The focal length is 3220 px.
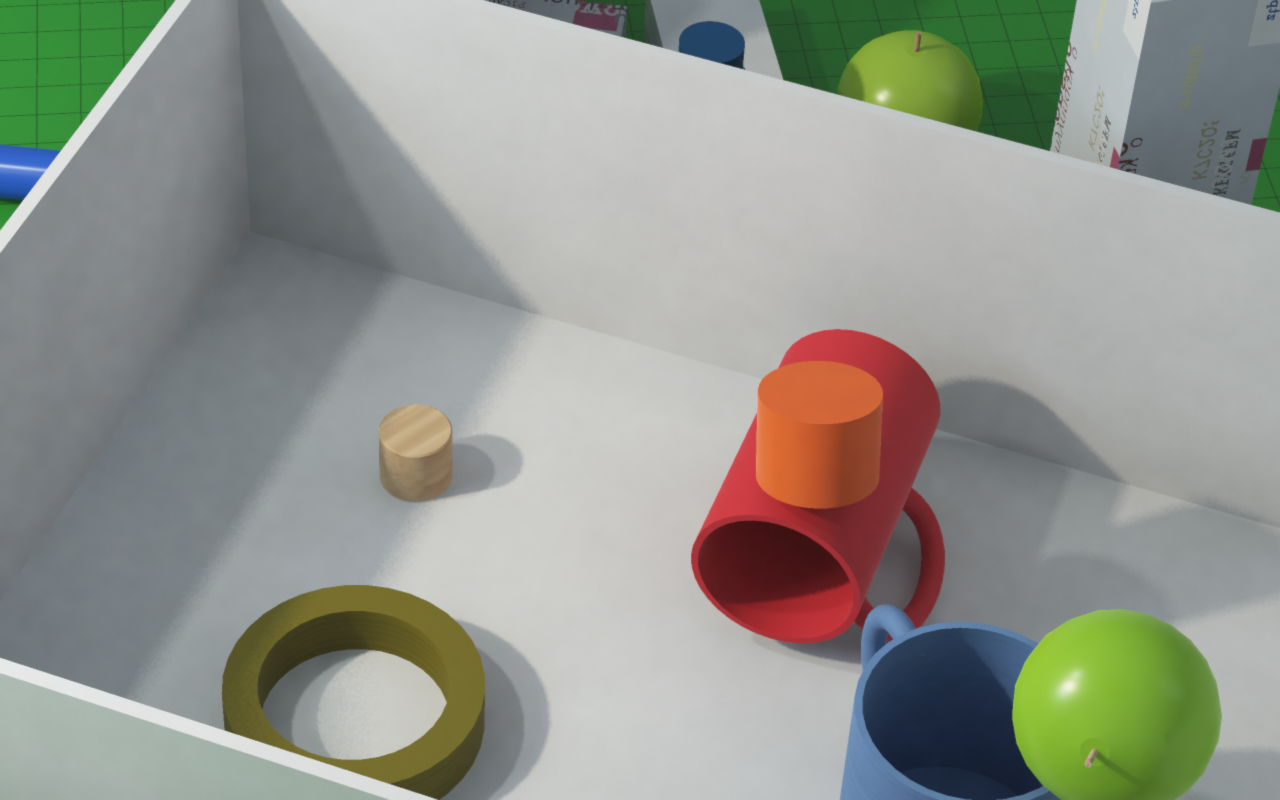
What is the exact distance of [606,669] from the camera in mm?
1317

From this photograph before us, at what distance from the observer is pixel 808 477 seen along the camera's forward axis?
124.8cm

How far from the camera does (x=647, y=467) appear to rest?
55.04 inches

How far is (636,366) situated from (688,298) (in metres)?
0.043

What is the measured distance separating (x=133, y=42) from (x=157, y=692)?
0.416 meters

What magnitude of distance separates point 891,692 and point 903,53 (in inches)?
15.23

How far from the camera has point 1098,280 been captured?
1330 mm

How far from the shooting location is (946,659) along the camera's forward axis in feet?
4.057

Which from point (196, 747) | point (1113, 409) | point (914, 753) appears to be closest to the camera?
point (196, 747)

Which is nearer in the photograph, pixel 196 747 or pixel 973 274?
pixel 196 747

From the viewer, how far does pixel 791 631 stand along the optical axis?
4.315 feet

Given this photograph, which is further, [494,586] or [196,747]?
[494,586]

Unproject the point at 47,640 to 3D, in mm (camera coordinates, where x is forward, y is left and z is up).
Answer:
(1315, 242, -98)

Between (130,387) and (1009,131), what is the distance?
0.453 m

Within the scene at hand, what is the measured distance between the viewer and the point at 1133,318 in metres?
1.338

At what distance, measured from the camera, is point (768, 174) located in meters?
1.355

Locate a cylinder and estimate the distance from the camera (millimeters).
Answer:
[818,434], 1238 millimeters

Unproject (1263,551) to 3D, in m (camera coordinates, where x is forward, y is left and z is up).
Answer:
(1.379, -0.267, -0.065)
